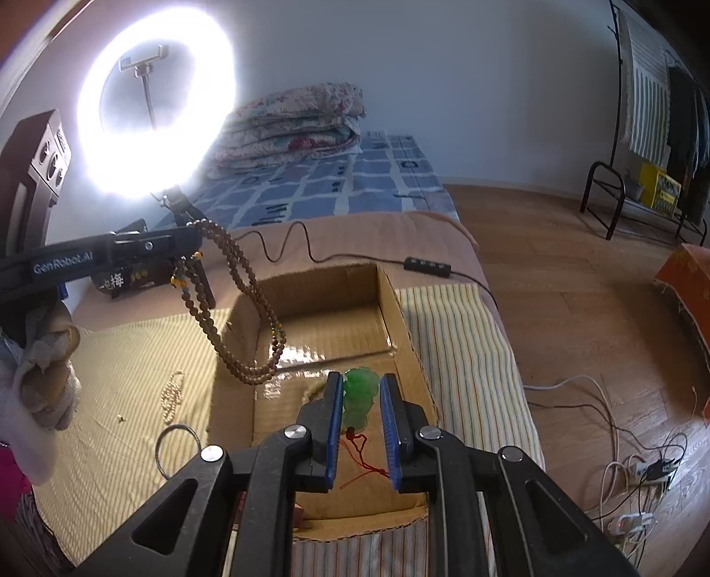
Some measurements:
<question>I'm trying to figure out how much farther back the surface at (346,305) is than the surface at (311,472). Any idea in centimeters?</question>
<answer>By about 27.4 centimeters.</answer>
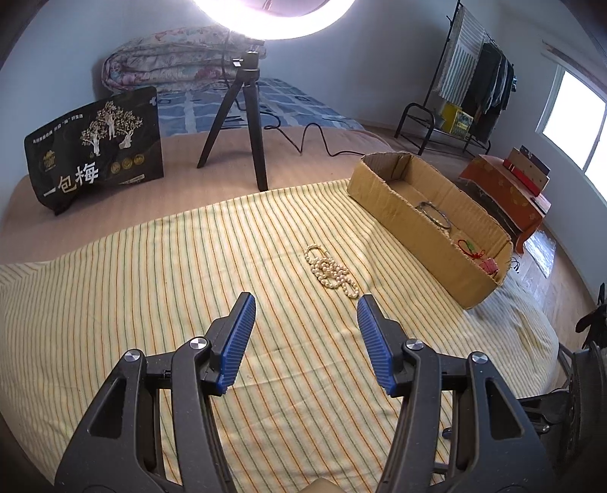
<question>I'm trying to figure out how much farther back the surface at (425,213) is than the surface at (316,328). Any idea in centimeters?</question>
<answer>By about 15.5 centimeters.</answer>
